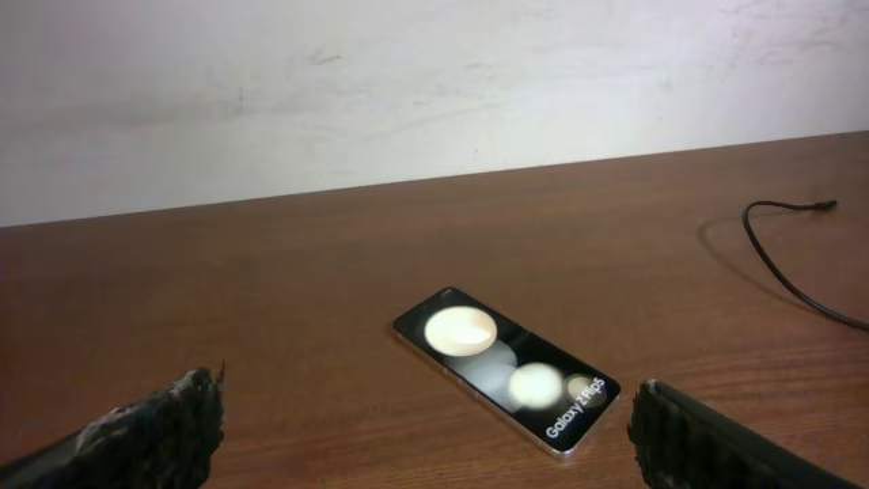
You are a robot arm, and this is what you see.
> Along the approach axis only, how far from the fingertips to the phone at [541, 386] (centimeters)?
15.5 cm
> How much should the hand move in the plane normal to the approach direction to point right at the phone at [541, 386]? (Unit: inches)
right by 2.8 in; down by 5.7 in
